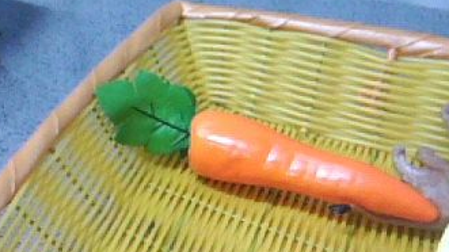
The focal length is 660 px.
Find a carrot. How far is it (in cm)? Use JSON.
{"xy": [236, 149], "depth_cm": 37.4}
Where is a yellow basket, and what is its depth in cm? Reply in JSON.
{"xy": [91, 232], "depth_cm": 35.3}
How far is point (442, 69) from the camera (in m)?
0.399
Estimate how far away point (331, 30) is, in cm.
42.1
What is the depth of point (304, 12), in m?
0.589
